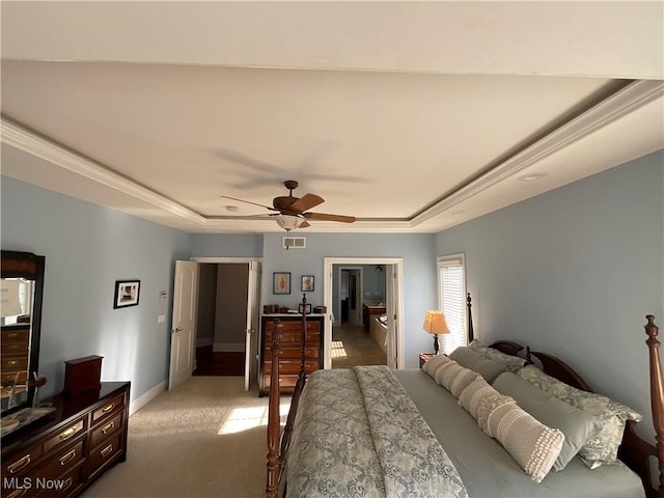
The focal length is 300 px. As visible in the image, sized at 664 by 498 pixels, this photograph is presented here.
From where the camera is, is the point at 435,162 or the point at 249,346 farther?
the point at 249,346

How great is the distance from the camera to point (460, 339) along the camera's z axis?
4270mm

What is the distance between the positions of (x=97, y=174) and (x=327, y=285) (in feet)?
11.2

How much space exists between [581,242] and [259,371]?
4.26m

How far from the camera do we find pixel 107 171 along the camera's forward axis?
2.46m

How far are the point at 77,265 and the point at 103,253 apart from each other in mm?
355

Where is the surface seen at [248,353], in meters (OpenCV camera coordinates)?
(-1.30, 1.62, 4.60)

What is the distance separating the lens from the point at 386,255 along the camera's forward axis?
5.11m

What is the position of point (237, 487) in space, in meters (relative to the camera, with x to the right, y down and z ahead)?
(-0.80, 2.02, 2.51)

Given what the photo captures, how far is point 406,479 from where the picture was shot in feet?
4.98

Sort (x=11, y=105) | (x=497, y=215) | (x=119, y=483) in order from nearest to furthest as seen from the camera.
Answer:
(x=11, y=105), (x=119, y=483), (x=497, y=215)

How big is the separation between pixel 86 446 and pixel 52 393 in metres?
0.67

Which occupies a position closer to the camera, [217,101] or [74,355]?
[217,101]

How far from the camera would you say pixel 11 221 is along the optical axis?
2.37 metres

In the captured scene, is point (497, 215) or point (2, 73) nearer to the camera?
point (2, 73)

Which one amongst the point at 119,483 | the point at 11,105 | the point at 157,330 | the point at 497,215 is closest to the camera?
the point at 11,105

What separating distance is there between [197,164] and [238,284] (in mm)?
5093

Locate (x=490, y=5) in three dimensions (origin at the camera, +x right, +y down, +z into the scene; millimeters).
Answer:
(436, -670, 814)

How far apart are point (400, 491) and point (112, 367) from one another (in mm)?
3582

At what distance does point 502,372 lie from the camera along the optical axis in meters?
2.53

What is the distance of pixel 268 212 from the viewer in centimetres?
396

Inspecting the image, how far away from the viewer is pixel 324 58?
39.8 inches

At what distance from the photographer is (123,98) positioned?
4.99ft
